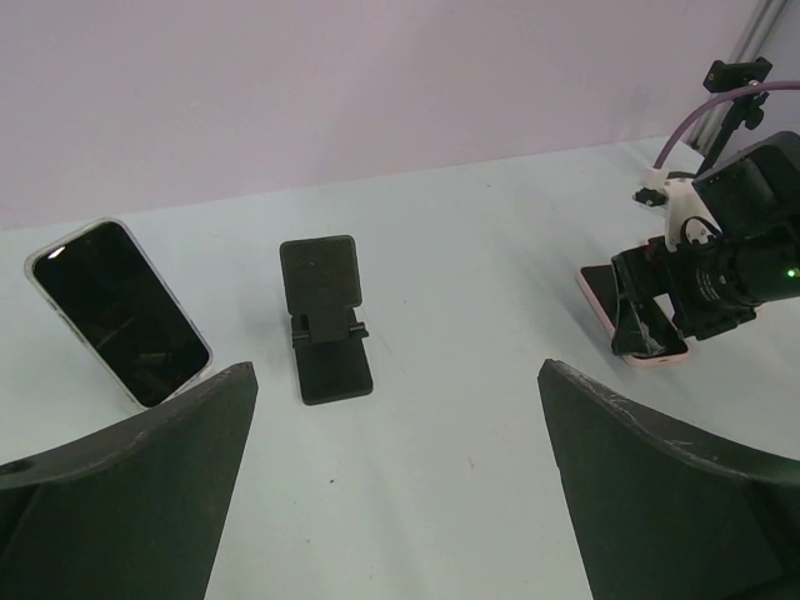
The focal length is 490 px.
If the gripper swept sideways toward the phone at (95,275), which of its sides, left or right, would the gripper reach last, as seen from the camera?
left
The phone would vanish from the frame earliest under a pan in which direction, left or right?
right
